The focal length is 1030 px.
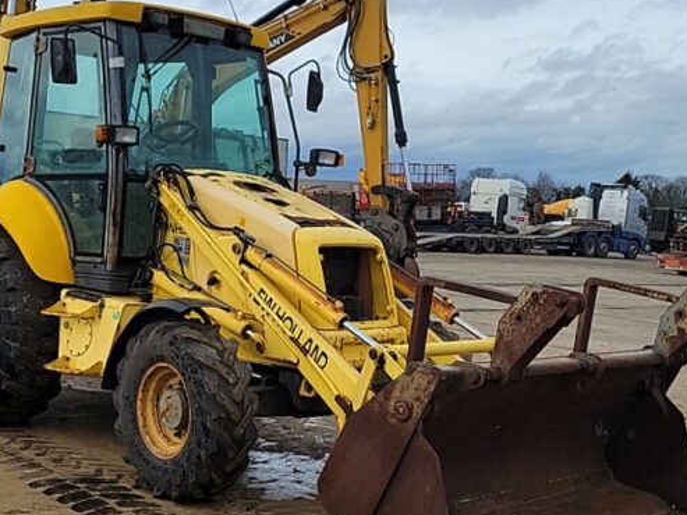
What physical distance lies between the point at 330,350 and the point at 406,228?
603cm

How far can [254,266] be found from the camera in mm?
5610

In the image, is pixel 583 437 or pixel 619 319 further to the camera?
pixel 619 319

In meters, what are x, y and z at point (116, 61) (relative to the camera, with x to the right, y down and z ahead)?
(-1.40, -1.21, 6.31)

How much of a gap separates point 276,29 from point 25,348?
832 cm

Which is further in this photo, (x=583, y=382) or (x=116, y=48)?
(x=116, y=48)

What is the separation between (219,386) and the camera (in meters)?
4.95

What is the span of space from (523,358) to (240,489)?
207 cm

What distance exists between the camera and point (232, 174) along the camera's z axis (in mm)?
6569

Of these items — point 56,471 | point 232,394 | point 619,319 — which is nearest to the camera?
point 232,394

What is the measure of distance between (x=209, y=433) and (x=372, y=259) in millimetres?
1574

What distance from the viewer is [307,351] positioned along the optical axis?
16.8 feet

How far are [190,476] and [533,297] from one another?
197 centimetres

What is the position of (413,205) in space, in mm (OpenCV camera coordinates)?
(740, -557, 11060)

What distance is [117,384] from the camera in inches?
222

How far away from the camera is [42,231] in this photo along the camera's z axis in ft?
21.3

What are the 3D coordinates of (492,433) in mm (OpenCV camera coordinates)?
(716, 848, 5020)

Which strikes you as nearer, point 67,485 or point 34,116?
point 67,485

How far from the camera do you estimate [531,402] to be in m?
5.08

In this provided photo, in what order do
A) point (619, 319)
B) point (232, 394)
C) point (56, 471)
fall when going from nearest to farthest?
point (232, 394) → point (56, 471) → point (619, 319)

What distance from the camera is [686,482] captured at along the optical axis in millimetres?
5387

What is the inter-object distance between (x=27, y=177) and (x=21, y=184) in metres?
0.07

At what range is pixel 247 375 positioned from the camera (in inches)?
198
